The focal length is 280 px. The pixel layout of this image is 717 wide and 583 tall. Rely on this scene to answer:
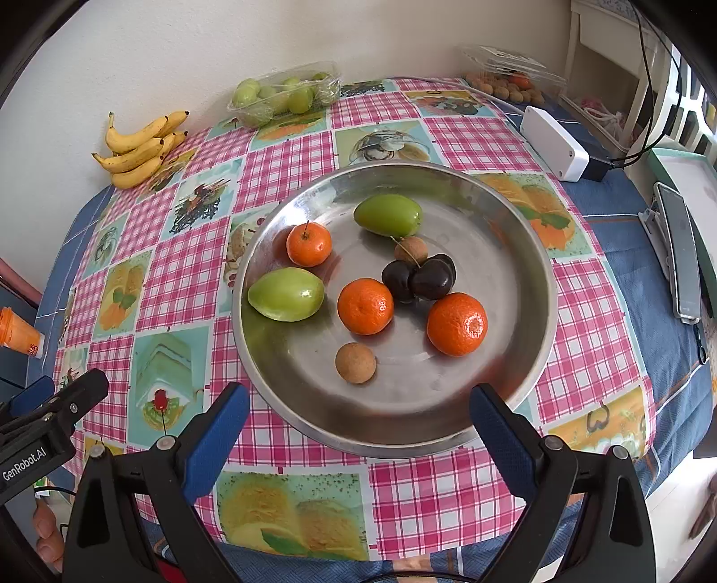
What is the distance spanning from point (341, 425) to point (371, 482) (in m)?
0.046

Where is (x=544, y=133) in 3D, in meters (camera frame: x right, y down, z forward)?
(0.233, -0.217, 0.230)

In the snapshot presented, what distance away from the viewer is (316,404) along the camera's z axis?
0.169 m

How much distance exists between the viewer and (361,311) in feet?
0.563

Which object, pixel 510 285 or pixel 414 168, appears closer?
pixel 510 285

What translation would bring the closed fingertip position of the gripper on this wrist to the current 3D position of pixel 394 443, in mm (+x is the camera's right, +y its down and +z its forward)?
(19, 37, 8)

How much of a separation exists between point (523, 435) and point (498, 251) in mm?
171

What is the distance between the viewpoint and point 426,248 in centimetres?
19.9

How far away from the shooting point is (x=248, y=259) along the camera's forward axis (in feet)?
0.661

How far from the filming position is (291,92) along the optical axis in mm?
310

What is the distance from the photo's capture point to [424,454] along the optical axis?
0.428ft

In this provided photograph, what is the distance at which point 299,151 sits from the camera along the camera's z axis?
304 mm

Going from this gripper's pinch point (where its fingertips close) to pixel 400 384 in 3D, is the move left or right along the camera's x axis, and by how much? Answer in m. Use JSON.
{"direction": "right", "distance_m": 0.028}

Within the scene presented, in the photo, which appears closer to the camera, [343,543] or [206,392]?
[343,543]

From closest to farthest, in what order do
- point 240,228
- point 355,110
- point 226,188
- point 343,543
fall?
point 343,543
point 240,228
point 226,188
point 355,110

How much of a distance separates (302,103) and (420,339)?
38.8 centimetres

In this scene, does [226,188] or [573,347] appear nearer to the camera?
[573,347]

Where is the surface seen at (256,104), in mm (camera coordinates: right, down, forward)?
(-151, -306, 310)

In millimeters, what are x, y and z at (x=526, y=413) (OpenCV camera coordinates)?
(117, 73, 154)

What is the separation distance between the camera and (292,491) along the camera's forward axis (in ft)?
0.509

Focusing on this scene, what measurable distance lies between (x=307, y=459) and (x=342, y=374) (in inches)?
2.60

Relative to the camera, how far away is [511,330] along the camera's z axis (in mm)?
176

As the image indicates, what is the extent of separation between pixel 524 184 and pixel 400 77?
345 mm

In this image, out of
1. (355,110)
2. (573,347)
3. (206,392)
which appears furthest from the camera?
(355,110)

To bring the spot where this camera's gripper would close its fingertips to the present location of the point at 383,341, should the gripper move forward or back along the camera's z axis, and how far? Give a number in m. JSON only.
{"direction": "forward", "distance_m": 0.064}

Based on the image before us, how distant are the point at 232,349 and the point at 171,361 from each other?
0.240 feet

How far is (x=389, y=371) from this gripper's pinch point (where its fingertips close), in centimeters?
5.9
